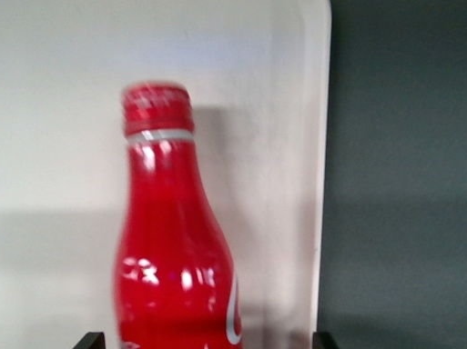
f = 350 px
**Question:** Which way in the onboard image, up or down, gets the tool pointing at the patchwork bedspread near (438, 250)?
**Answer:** I can't answer that: there isn't a patchwork bedspread in the photo.

**Question:** Point to the tray, then give the depth in centimeters.
**Answer:** (23, 136), 19 centimeters

**Question:** Give a pixel on the bottle, and its distance along the optical axis in centimeters.
**Answer:** (177, 274), 13 centimeters

